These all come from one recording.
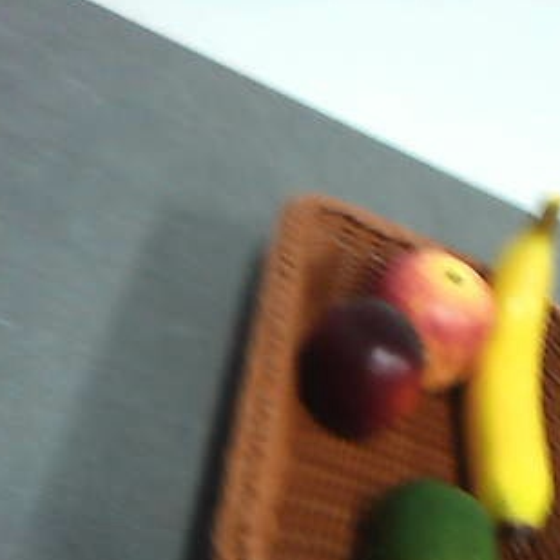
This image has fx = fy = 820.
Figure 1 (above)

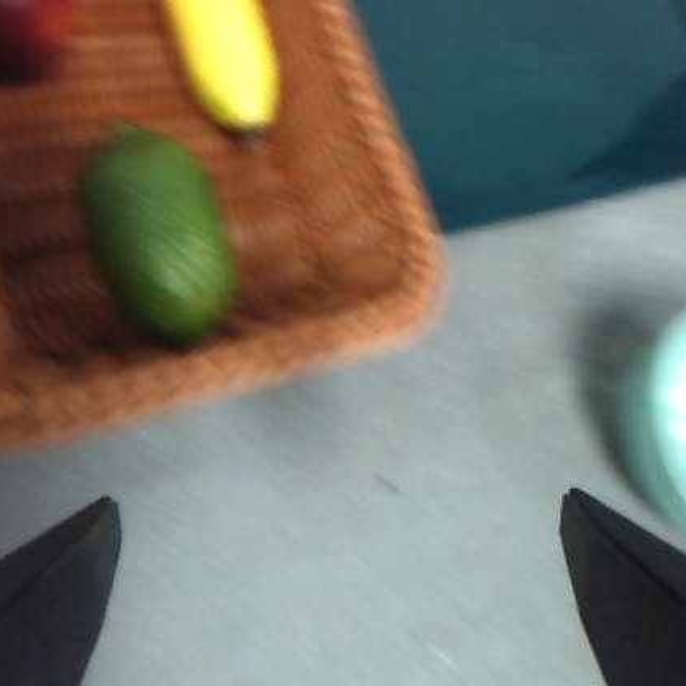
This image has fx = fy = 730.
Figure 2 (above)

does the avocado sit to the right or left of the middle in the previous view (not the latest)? right
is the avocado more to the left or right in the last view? left
